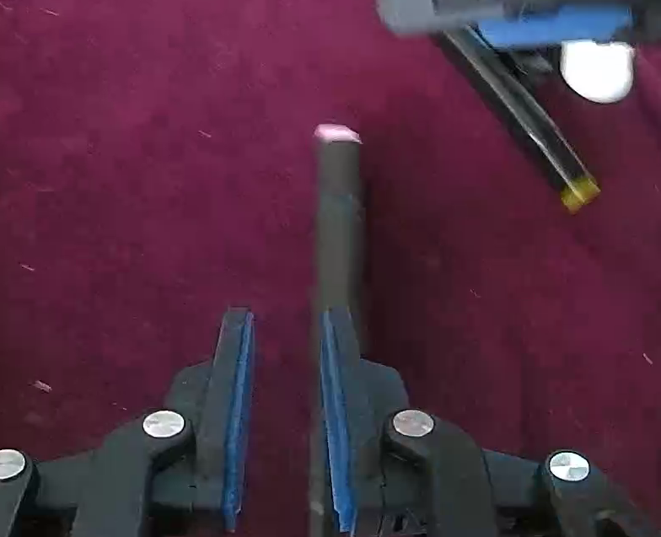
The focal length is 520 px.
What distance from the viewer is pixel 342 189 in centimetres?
15.1

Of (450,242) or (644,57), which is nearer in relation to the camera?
(450,242)

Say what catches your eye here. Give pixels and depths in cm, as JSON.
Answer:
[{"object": "pink marker", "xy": [334, 233], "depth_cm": 14.6}, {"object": "cloth", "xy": [26, 131], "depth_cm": 16.3}]

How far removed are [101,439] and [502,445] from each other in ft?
0.38

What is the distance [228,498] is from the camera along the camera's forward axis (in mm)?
68

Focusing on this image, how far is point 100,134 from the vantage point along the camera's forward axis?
0.17m

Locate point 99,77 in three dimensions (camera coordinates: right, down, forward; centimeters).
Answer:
(-8.9, -7.3, 17.6)

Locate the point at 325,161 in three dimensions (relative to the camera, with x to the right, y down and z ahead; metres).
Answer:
(-0.002, -0.033, 0.156)

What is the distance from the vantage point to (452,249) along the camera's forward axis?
0.17m

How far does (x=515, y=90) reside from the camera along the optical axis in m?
0.18

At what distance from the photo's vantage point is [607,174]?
0.18m

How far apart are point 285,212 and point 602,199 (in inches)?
4.80

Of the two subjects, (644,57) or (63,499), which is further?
(644,57)

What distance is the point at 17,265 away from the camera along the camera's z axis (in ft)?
0.48

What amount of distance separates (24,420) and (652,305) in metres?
0.21

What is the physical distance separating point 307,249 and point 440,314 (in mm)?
46

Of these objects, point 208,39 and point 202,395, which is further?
point 208,39

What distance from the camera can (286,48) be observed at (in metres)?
0.19
